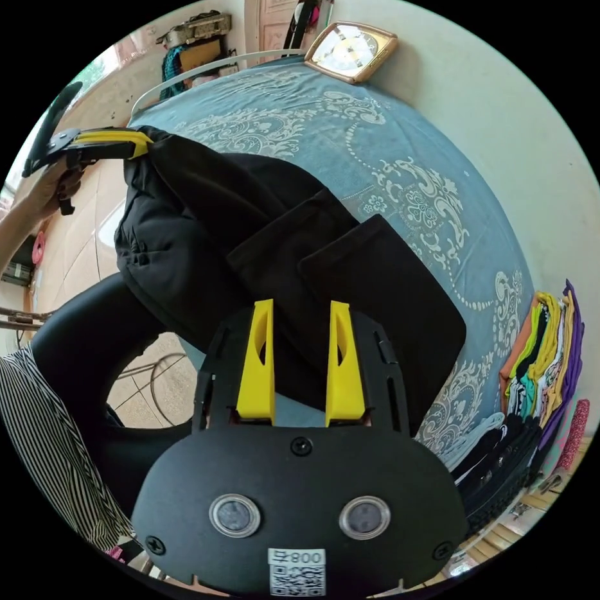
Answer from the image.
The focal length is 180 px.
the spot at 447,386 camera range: 0.27 meters
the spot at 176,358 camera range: 0.81 meters
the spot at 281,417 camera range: 0.24 meters
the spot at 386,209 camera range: 0.31 meters
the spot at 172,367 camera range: 0.80 meters
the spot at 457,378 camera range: 0.27 meters
